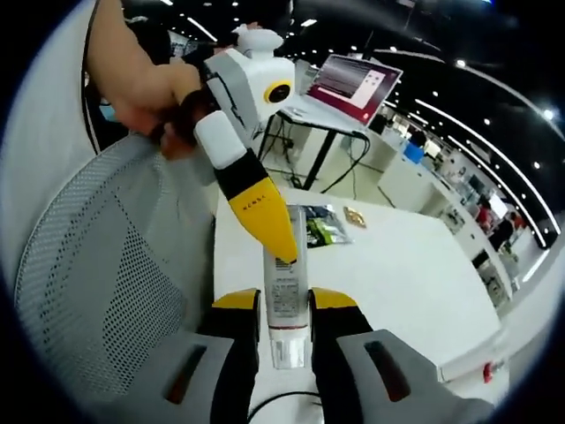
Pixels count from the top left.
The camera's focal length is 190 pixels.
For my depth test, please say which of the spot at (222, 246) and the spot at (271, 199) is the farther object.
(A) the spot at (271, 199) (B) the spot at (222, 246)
B
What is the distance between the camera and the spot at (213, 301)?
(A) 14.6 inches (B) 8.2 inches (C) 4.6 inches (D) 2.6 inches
B
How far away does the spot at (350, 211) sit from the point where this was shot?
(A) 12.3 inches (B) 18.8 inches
B
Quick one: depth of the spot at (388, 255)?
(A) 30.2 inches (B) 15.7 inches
B
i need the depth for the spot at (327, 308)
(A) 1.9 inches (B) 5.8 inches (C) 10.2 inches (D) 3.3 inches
D
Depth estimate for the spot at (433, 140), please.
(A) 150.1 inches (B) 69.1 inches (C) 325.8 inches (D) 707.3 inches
A
